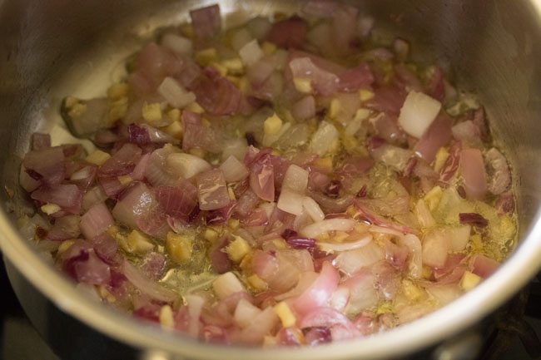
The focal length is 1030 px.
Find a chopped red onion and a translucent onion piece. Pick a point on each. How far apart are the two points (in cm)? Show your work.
Chopped red onion: at (147, 284), depth ≈ 30.5 cm
Translucent onion piece: at (327, 227), depth ≈ 31.8 cm
Difference across the image ≈ 5.6 cm
Depth difference = 31.8 − 30.5 = 1.3 cm
Distance = √(difference across the image² + depth difference²) = √(5.6² + 1.3²) = 5.7 cm
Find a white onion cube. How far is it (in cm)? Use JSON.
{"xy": [418, 113], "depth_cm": 34.7}
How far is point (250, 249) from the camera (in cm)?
31.5
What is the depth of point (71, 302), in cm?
25.6
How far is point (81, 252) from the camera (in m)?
0.299
